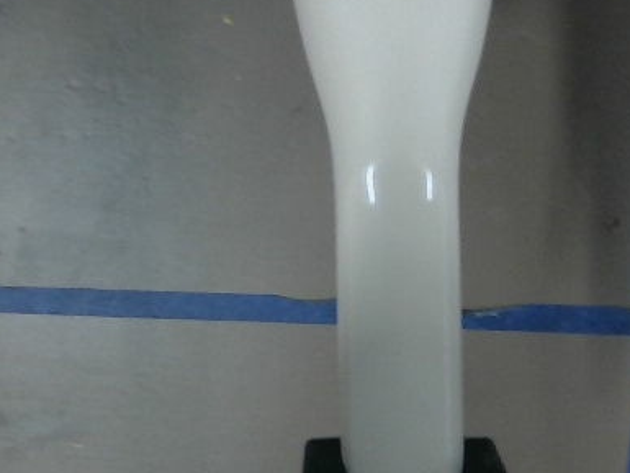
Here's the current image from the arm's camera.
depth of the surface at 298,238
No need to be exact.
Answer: 24 centimeters
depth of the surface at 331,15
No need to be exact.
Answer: 13 centimeters
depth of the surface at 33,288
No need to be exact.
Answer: 26 centimeters
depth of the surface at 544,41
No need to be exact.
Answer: 21 centimeters
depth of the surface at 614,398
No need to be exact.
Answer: 25 centimeters
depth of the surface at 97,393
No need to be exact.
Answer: 27 centimeters
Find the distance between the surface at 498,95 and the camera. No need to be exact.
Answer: 22 centimeters
